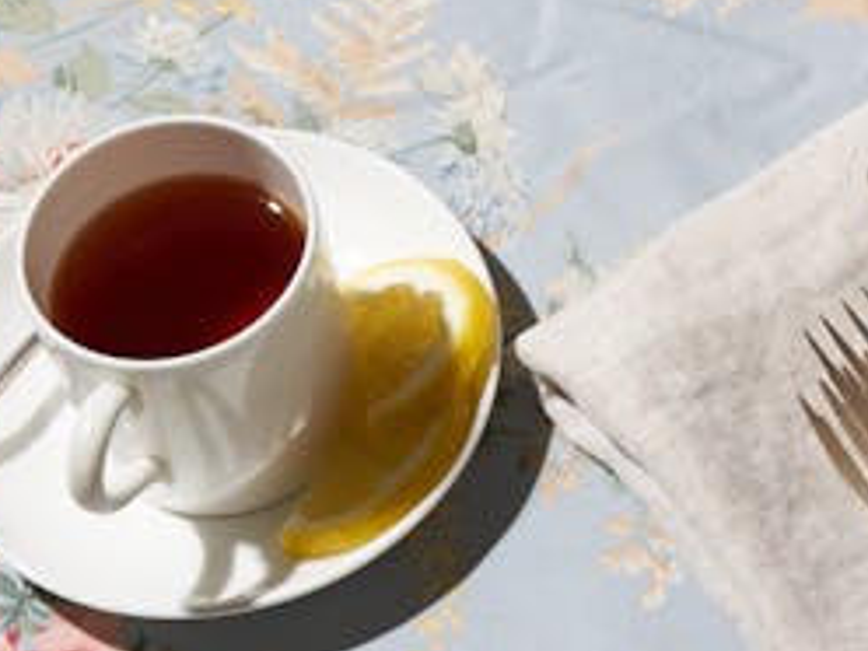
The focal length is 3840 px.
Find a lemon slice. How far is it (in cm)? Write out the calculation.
Location: (397, 400)
Endpoints: (330, 554), (453, 260)
Size in pixels = √((453 - 330)² + (554 - 260)²) = 319 px
True size ≈ 7.7 cm
Distance = focal length · true size / size in pixels = 3840 · 7.7 / 319 = 92.7 cm
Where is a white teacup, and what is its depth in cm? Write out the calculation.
Location: (187, 316)
Endpoints: (152, 120), (218, 512)
Size in pixels = √((218 - 152)² + (512 - 120)²) = 398 px
True size ≈ 9.2 cm
Distance = focal length · true size / size in pixels = 3840 · 9.2 / 398 = 88.8 cm
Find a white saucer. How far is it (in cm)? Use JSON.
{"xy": [141, 530], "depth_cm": 91.2}
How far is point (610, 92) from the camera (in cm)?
100.2
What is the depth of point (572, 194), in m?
0.985
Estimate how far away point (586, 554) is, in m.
0.933
